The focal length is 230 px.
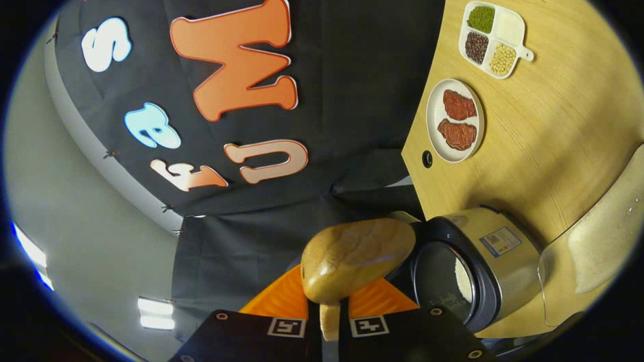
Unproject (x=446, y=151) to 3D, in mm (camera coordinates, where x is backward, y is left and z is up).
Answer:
(-502, -324, 81)

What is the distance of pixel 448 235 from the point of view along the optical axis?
10.64 inches

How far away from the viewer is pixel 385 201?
46.63 inches

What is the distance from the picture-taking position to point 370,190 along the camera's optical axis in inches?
48.64

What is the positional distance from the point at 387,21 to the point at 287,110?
15.89 inches

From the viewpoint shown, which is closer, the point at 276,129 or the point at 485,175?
the point at 485,175

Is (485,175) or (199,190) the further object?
(199,190)

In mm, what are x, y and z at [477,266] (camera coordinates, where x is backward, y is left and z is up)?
(-197, -185, -124)

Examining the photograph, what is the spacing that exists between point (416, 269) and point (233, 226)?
3.473 ft

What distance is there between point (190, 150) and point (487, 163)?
2.896 ft

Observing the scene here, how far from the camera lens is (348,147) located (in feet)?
2.69

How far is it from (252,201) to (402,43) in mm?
986

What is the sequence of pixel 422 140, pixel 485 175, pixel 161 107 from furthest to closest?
pixel 422 140 > pixel 161 107 > pixel 485 175

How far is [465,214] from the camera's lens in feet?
0.97

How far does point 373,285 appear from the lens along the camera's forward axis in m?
0.11

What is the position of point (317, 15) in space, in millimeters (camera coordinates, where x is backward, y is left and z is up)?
(-366, 12, 426)

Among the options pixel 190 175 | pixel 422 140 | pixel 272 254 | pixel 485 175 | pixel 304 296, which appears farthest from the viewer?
pixel 272 254

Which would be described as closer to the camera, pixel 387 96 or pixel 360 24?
pixel 360 24

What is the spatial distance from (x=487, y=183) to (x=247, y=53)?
0.66m

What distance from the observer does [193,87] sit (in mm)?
471

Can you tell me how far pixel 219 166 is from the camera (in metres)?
0.78

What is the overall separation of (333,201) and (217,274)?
2.601 feet

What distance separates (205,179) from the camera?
0.83m
